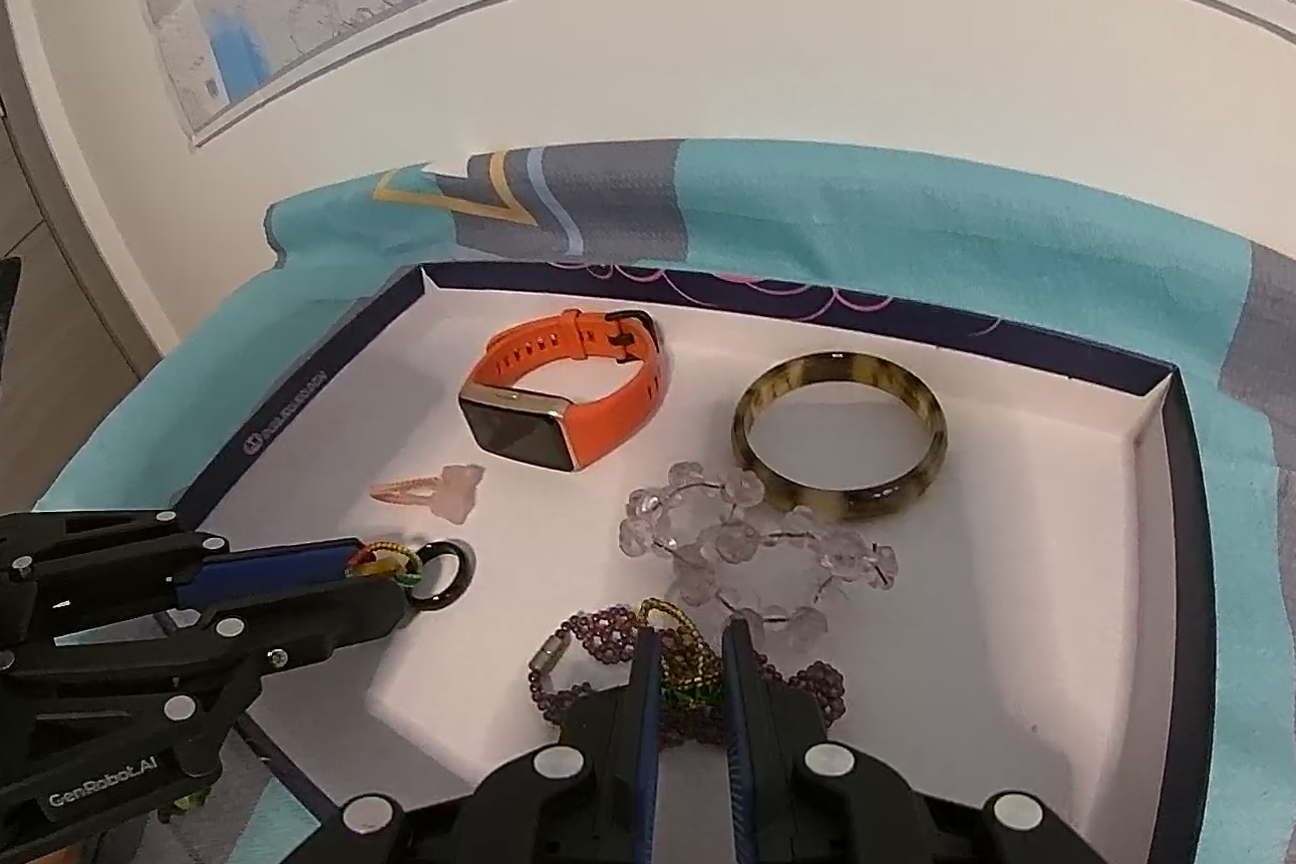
Answer: to be horizontally centred in the photo, the pink clip moves right.
Relative to the pink clip at (445,494), the orange smartwatch at (513,421) is, in the camera's directions, 24 mm right, 21 mm up and 6 mm back.
